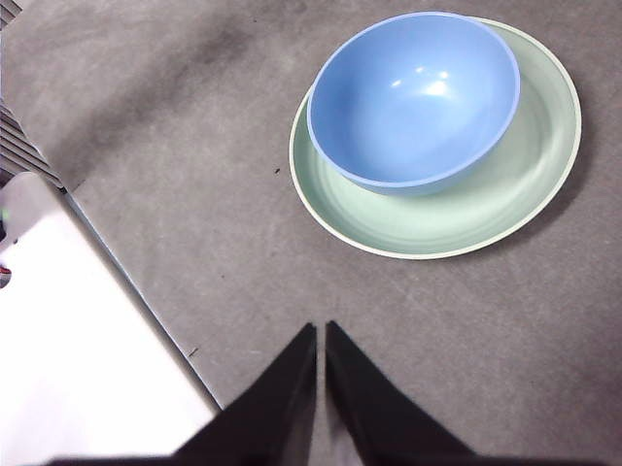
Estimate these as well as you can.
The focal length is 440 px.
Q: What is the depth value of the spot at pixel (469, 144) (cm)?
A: approximately 31.2 cm
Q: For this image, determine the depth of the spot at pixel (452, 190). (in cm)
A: approximately 30.9 cm
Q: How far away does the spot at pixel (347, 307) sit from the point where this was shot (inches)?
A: approximately 12.1 in
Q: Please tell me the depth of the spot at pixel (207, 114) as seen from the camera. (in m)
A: approximately 0.416 m
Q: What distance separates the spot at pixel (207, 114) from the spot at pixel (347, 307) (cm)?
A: approximately 23.4 cm
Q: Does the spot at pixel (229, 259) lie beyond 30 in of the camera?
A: no
